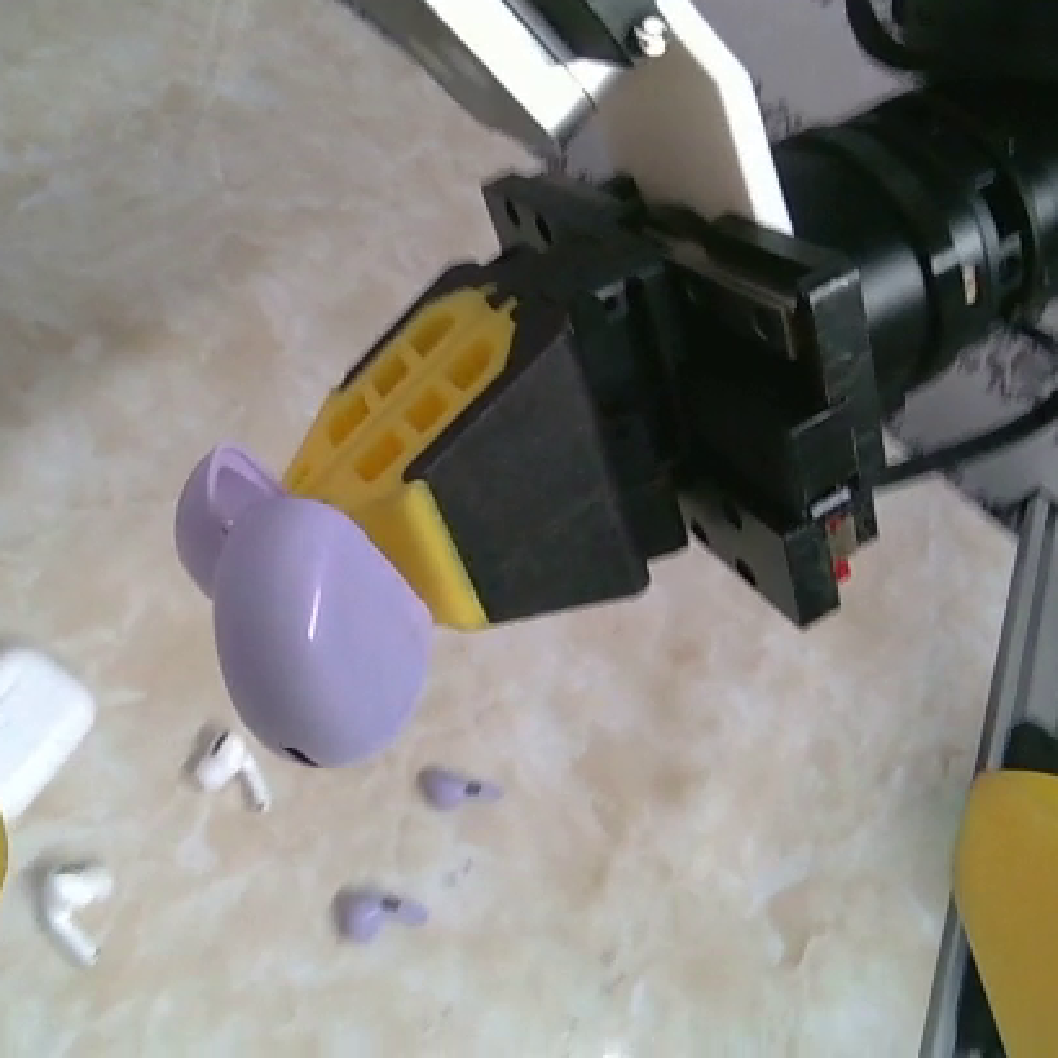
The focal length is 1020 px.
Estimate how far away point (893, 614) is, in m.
0.595
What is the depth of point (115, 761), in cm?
37.3
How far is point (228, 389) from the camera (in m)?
0.490
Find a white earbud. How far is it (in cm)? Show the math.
Pixel: (71, 888)
Endpoints: (76, 865), (76, 960)
Apparent size = 960 − 865 = 95 px
True size ≈ 3.1 cm
Depth = focal length × true size / apparent size = 1020 × 3.1 / 95 = 33.3 cm
